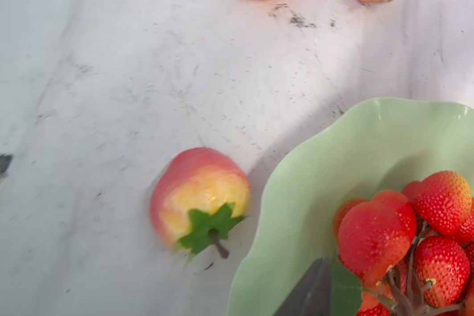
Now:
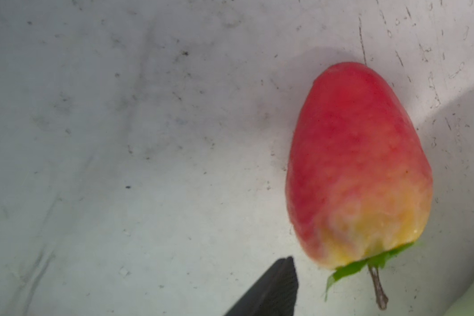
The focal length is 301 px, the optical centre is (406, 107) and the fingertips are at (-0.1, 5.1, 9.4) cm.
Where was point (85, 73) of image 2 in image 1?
[42, 230]
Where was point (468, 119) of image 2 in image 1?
[285, 150]
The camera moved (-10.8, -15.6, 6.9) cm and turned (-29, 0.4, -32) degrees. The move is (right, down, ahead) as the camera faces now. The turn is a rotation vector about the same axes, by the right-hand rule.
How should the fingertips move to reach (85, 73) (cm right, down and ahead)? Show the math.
In image 1: (42, 230)
Lens distortion: small, but non-square pixels can throw off triangulation
Depth ≈ 11.8 cm
Right of the camera = (x - centre x) * depth / focal length = (85 - 406) * 11.8 / 301 = -12.6 cm
Down from the camera = (y - centre y) * depth / focal length = (73 - 107) * 11.8 / 301 = -1.3 cm
Offset = (right, down, depth) - fingertips = (-12.6, -1.3, 11.8) - (-0.1, 5.1, 9.4) = (-12.5, -6.4, 2.4) cm
Between the fingers? no
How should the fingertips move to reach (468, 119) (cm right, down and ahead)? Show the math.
In image 1: (285, 150)
Lens distortion: small
With the camera's turn undone = (285, 150) rotated by (29, -0.4, 32) degrees = (309, -83)
Shift in y = -83 - 119 = -202 px
Pixels from centre = -83 - 107 = -190 px
Depth = (focal length * move down - pixels from centre * move ahead) / shift = (301 * (-15.6) - (-190) * 6.9) / (-202) = (-4695.6 - (-1311)) / (-202) = -3384.6 / (-202) = 16.8 cm
Right of the camera = (x - centre x) * depth / focal length = (468 - 406) * 16.8 / 301 = 3.5 cm
Down from the camera = (y - centre y) * depth / focal length = (119 - 107) * 16.8 / 301 = 0.7 cm
Offset = (right, down, depth) - fingertips = (3.5, 0.7, 16.8) - (-0.1, 5.1, 9.4) = (3.6, -4.4, 7.4) cm
Between the fingers? no
